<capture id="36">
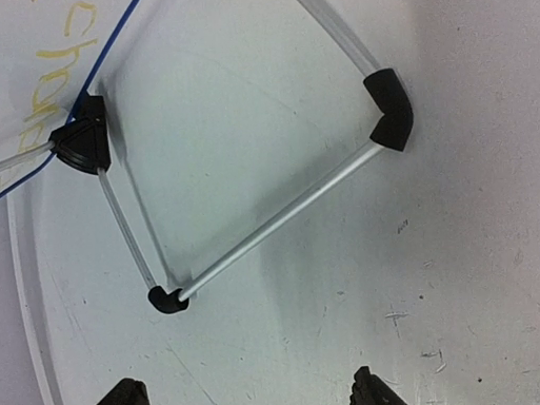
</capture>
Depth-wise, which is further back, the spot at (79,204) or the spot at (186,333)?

The spot at (79,204) is the farther one.

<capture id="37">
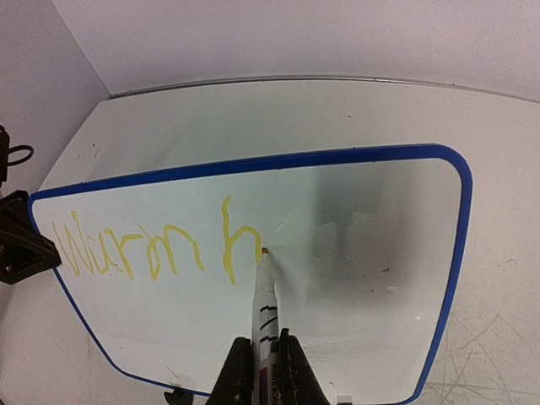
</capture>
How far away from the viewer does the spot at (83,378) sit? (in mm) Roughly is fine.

About 275 mm.

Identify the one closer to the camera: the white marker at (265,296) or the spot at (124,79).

The white marker at (265,296) is in front.

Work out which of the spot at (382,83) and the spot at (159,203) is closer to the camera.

The spot at (159,203) is nearer the lens.

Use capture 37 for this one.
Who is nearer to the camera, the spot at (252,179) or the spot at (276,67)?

The spot at (252,179), by the look of it.

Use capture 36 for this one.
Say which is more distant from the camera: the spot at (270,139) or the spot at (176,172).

The spot at (176,172), by depth.

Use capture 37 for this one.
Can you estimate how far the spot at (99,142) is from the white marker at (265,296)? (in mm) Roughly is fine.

It's about 593 mm.

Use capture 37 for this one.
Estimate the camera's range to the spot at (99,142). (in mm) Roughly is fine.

Close to 554 mm.

